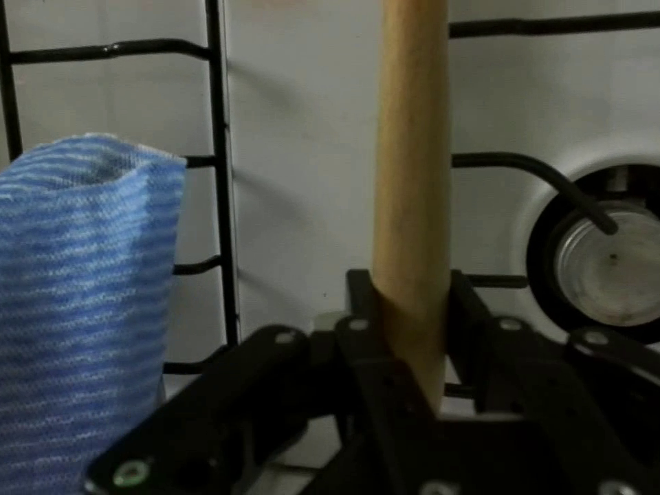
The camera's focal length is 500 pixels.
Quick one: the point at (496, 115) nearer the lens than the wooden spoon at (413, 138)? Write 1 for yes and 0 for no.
0
